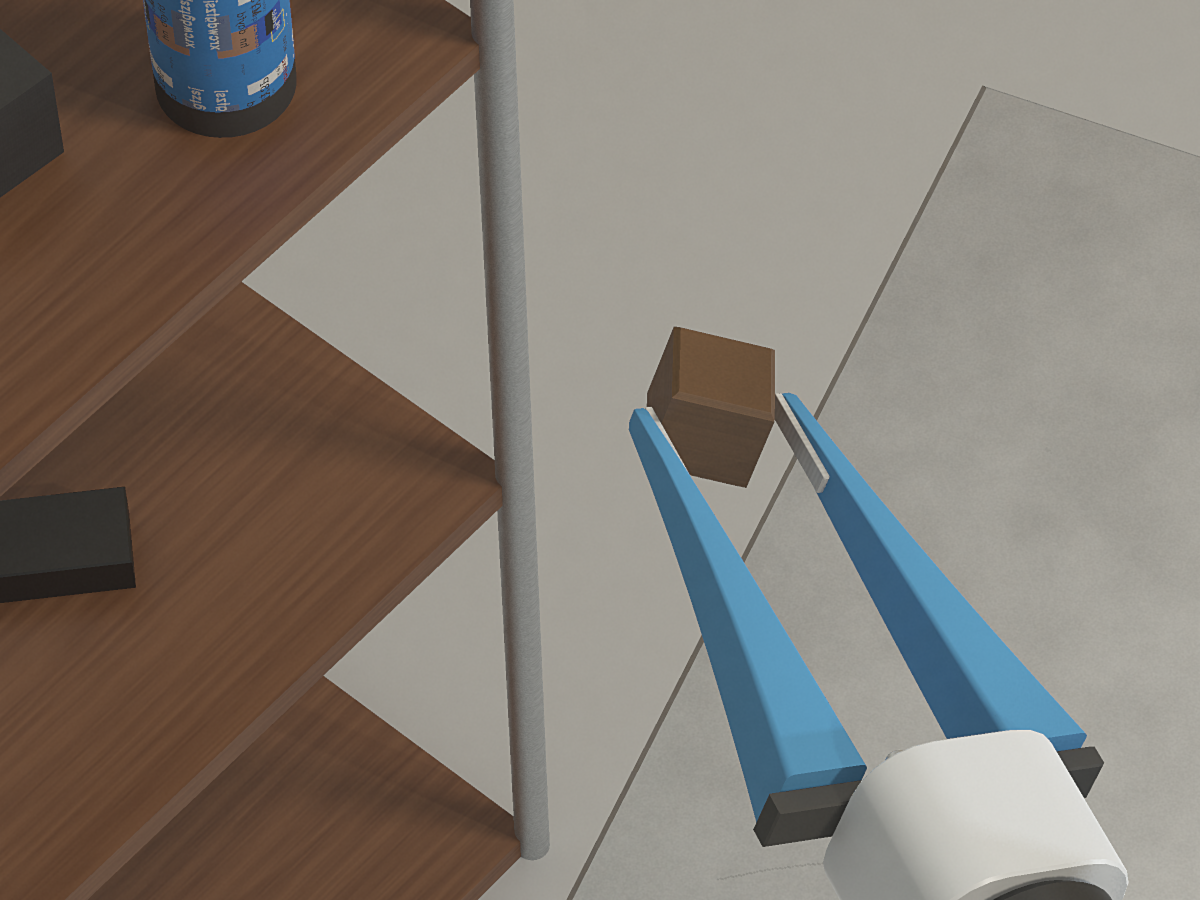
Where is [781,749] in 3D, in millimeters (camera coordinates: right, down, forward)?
(40, 66, 1134)

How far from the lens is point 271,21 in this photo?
1.87m

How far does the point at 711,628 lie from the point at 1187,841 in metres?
0.23

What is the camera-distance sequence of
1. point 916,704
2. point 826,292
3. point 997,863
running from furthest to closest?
point 826,292 > point 916,704 > point 997,863

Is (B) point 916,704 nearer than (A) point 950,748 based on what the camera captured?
No

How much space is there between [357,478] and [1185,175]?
0.75 m

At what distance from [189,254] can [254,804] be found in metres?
0.59

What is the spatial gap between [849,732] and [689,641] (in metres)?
1.11

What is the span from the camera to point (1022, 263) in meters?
1.46

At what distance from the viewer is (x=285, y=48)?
6.194ft

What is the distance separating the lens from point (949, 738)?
1.18 meters

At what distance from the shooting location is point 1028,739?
1.14 m

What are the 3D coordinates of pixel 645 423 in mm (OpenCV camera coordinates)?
(11, -6, 1207)

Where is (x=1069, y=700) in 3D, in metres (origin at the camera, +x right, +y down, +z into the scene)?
(0.125, 0.067, 1.373)

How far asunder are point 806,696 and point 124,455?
3.472ft

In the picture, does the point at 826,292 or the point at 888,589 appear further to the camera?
the point at 826,292

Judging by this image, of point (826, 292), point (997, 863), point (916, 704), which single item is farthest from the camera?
point (826, 292)

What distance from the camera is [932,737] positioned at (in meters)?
1.37

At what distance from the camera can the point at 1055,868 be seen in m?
1.11

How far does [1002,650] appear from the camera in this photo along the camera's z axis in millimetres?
1177

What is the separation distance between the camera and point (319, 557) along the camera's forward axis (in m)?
2.15

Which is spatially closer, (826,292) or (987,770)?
(987,770)

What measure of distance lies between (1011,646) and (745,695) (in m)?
0.24
